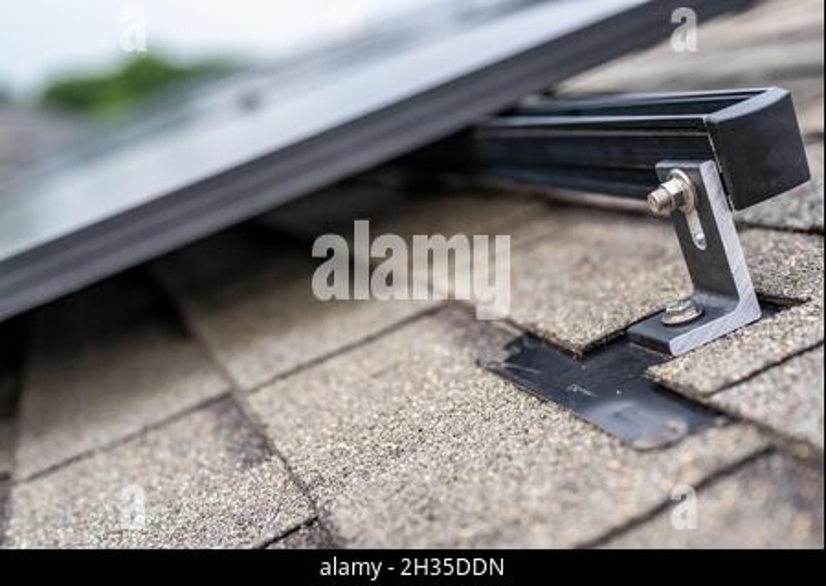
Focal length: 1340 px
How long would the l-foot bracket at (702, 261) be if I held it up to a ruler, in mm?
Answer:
86 millimetres
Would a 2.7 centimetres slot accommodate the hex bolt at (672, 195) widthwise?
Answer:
Yes
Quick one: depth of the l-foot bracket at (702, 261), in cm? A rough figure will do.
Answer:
65 centimetres
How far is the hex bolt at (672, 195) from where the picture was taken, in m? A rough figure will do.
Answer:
0.63 metres
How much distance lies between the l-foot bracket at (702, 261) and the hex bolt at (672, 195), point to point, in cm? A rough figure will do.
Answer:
4 centimetres
